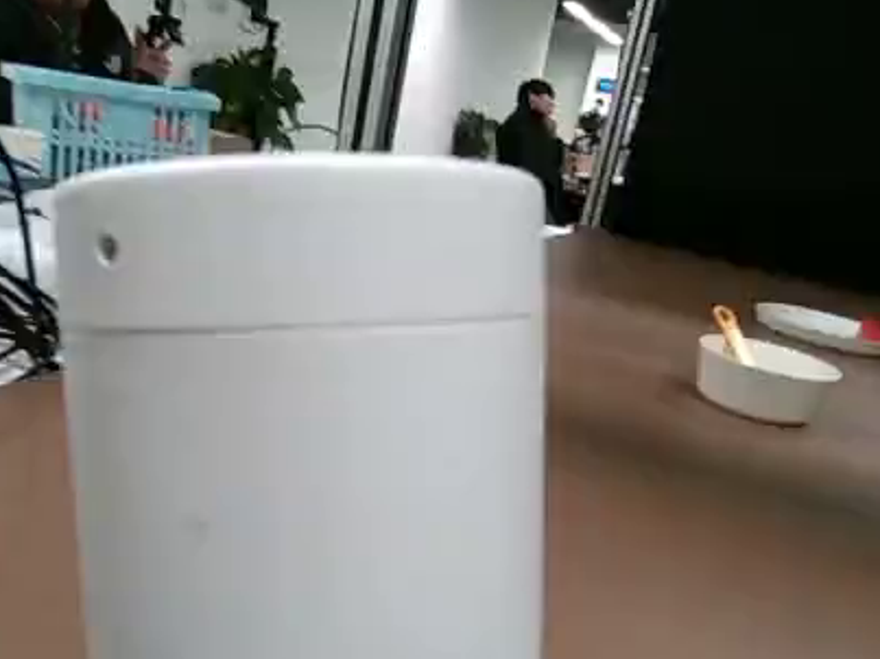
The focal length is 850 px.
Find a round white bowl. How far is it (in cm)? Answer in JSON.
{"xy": [787, 385], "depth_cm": 68.4}
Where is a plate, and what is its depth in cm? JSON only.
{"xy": [867, 339], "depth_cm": 108.6}
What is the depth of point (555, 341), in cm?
84.0
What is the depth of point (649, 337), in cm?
93.4
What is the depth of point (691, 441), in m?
0.62
